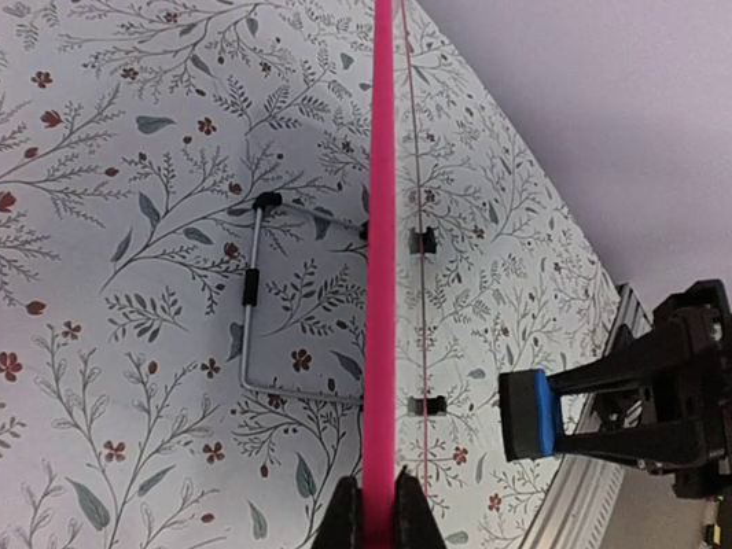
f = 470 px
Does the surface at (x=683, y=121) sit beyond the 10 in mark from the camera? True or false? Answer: True
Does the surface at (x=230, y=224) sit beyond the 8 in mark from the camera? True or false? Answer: True
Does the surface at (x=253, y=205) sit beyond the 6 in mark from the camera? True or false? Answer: True
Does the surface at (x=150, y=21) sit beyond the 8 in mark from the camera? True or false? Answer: True
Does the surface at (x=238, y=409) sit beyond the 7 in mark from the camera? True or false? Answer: True
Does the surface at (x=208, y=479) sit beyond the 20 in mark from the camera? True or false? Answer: False
